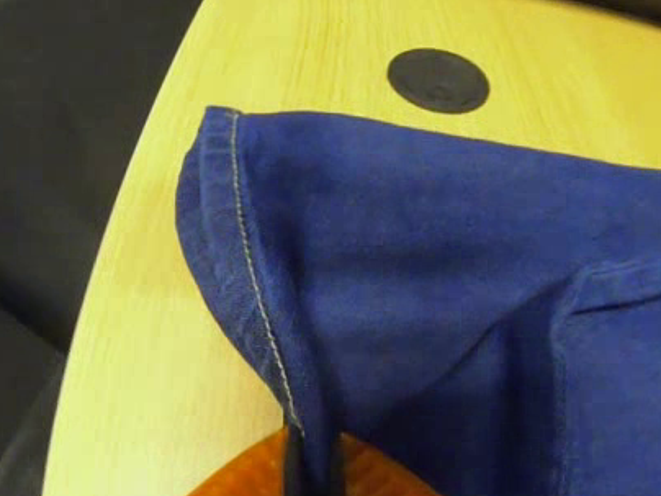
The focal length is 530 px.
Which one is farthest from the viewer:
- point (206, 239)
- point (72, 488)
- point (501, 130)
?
point (501, 130)

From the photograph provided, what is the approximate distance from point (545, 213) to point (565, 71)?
5.47 inches

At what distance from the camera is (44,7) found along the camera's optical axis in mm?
301

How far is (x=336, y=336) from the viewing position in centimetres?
16.2

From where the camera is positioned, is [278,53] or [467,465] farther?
[278,53]

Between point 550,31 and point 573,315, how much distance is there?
0.226m

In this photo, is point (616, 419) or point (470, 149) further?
point (470, 149)

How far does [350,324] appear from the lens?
0.165m

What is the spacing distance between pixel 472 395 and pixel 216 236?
99 millimetres

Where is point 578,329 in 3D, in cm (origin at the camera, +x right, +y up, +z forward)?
(8.4, -3.2, 16.1)

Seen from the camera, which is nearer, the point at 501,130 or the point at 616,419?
the point at 616,419

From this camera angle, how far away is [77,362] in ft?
0.491

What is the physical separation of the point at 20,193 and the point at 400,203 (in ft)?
1.339

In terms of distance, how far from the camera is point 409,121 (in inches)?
9.10

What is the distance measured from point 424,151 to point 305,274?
7.2 centimetres

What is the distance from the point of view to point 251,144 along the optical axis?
0.189 meters

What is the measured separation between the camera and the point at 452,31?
0.903 ft

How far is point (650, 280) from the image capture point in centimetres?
17.2

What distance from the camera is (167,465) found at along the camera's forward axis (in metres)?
0.136

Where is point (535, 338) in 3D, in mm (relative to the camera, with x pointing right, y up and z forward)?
(65, -33, 156)

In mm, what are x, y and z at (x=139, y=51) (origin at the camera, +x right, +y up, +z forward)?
(-144, 167, 352)

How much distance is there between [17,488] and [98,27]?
58.1cm

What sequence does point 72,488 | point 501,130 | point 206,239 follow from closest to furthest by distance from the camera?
point 72,488 → point 206,239 → point 501,130
